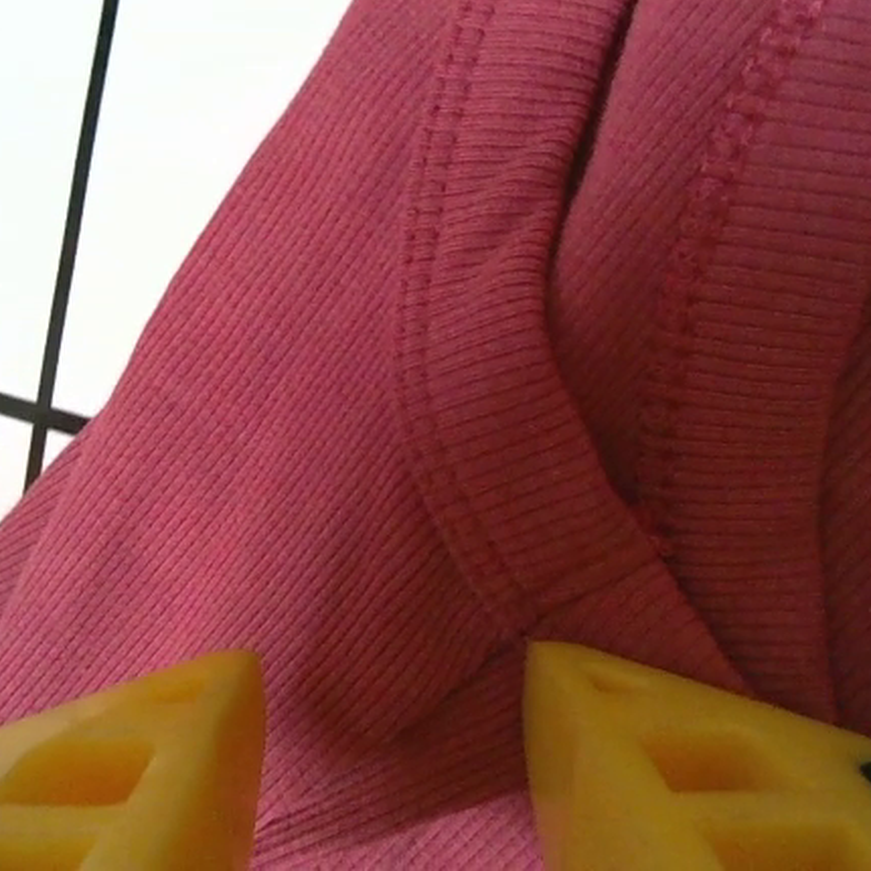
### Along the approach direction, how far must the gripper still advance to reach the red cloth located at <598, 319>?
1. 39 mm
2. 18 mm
2. 18 mm

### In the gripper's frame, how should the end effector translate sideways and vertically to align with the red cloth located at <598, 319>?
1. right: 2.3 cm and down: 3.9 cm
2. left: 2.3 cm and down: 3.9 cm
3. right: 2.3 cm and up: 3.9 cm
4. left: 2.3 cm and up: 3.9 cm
3. right: 2.3 cm and up: 3.9 cm

